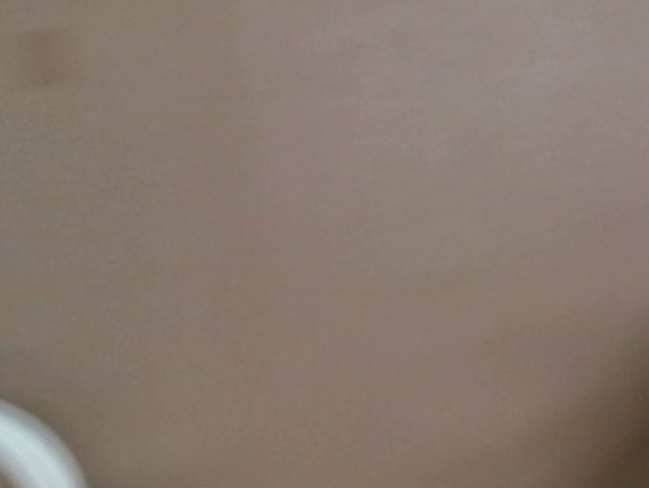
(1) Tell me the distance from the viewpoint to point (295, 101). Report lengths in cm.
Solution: 49.3 cm
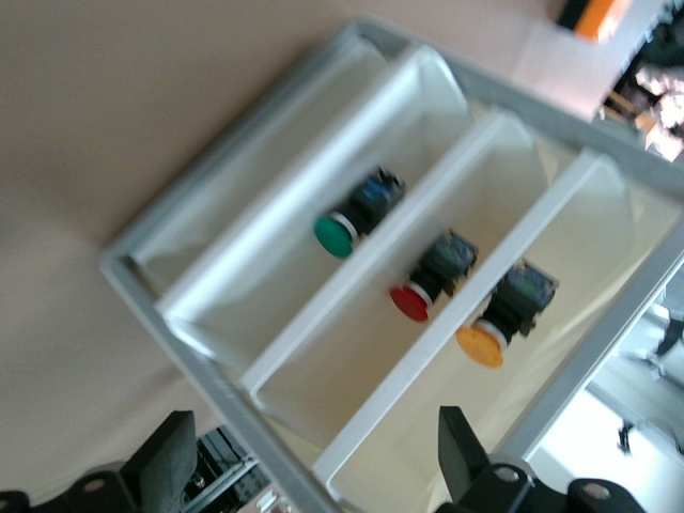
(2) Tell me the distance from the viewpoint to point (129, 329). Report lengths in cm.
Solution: 38.4 cm
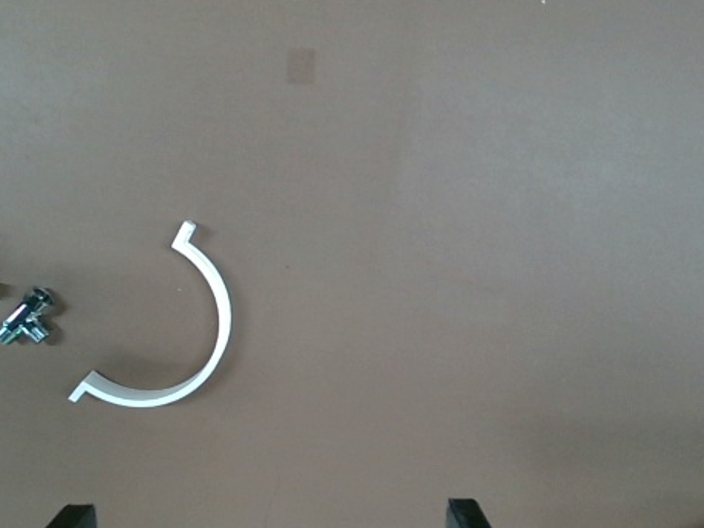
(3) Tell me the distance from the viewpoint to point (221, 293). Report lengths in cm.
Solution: 51.8 cm
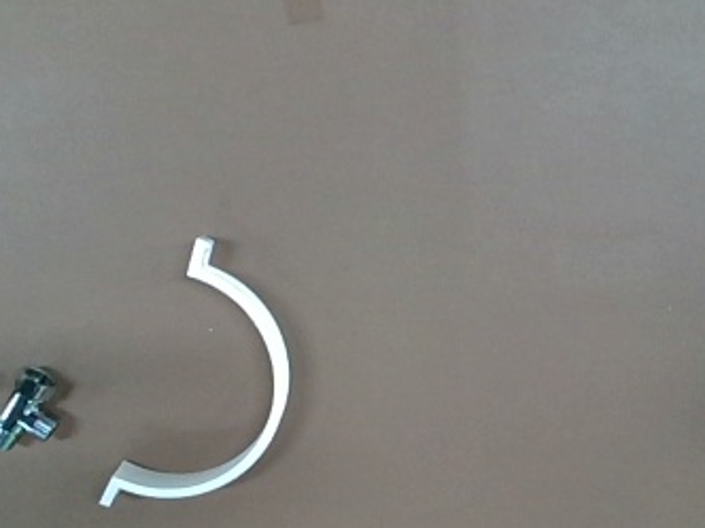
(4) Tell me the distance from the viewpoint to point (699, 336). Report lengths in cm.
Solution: 54.5 cm
